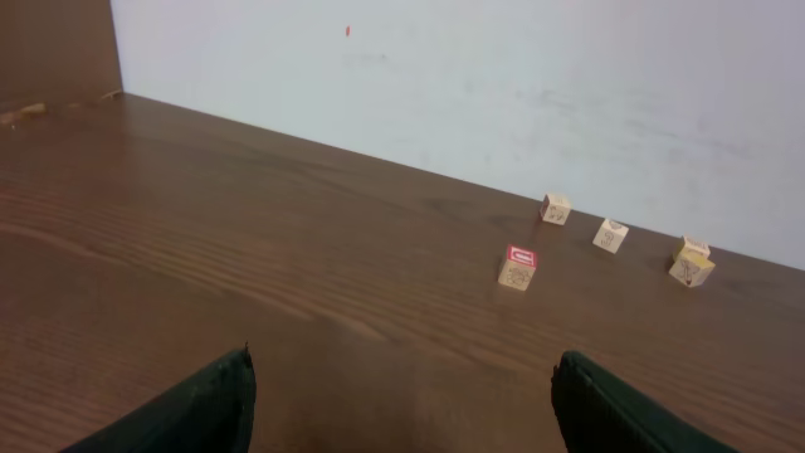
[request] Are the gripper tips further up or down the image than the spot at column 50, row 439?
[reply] In the image, the gripper tips appear further up.
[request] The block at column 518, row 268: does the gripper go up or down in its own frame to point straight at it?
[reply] You'd move down.
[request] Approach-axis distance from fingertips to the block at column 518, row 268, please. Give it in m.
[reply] I'd say 0.275 m.
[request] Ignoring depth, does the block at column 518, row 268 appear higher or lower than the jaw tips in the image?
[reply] The block at column 518, row 268 is higher in the image.
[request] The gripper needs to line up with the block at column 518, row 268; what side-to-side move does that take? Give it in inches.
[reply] It comes to 4.4 in right.
